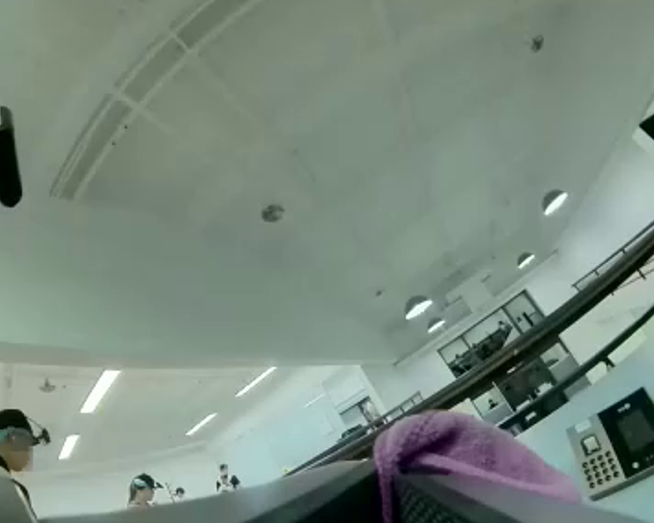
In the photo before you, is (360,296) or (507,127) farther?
(360,296)

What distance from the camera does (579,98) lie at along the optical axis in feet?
8.843

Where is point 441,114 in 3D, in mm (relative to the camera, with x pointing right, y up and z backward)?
(1295, 1831, -3071)

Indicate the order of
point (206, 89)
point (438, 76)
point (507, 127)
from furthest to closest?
point (507, 127) > point (438, 76) > point (206, 89)

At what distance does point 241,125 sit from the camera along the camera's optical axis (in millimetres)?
2541

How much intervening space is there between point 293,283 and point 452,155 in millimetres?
2893

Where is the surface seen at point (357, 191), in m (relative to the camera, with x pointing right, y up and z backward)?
(0.368, 0.894, -3.551)

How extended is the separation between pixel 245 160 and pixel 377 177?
1.602 meters

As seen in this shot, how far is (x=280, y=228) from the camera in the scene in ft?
11.412

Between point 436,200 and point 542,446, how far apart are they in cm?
407.8

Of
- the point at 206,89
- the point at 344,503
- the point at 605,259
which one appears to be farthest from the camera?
the point at 605,259

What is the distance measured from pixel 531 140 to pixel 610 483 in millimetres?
4669

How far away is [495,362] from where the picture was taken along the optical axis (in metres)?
0.808

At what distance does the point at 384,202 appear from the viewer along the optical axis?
3818mm

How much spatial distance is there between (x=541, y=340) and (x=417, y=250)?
4.181 m

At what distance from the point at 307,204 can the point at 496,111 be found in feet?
8.873

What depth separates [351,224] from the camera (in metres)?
3.886

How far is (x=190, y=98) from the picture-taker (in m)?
2.201

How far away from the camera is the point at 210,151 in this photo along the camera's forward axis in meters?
2.574

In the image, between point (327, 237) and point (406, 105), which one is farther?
point (327, 237)

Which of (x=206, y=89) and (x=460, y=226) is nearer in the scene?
(x=206, y=89)

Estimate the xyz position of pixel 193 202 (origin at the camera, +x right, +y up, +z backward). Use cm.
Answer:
(-134.8, 61.8, -281.0)

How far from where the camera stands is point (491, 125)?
322.8 centimetres
